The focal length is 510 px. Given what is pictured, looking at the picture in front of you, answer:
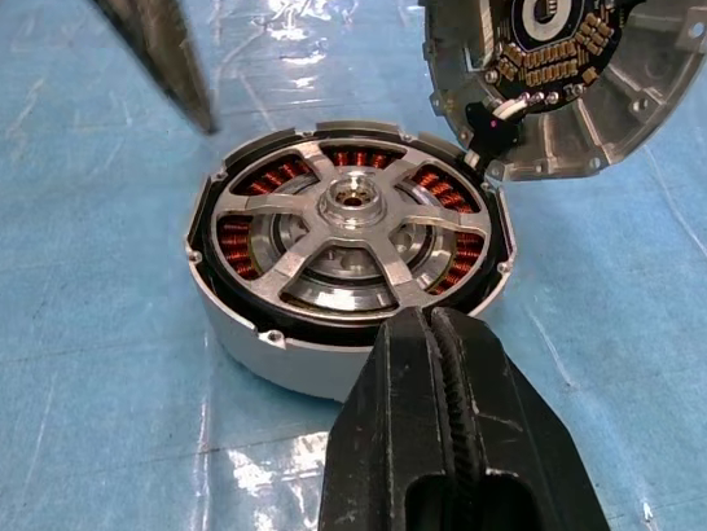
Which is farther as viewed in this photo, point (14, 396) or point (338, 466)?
point (14, 396)

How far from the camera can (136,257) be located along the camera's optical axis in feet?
0.594

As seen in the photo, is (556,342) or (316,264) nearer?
(316,264)

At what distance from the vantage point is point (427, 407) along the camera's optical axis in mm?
65

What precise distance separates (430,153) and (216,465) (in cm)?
11.3

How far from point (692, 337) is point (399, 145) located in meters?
0.115

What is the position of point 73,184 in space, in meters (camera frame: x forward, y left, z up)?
(0.205, 0.112, 0.032)

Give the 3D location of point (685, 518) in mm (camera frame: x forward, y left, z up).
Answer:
(127, -86, -66)

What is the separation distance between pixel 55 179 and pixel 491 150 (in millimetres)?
170

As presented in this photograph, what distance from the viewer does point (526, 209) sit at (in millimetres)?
199

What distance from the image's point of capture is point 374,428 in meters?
0.064

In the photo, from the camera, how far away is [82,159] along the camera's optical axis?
21.5 cm

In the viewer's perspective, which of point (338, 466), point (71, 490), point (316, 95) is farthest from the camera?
point (316, 95)

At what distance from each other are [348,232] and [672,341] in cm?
11.2

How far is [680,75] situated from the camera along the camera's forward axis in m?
0.105

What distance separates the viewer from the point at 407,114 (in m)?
0.239

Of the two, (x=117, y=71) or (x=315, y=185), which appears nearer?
(x=315, y=185)

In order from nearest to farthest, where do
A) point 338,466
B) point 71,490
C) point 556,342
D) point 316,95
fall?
point 338,466 → point 71,490 → point 556,342 → point 316,95

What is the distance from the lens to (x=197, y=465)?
0.136m

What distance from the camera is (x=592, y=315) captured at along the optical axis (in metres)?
0.167

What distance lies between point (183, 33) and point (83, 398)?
0.344 ft

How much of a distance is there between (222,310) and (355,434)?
71mm

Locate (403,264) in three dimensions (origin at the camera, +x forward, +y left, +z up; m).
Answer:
(0.136, -0.013, 0.000)
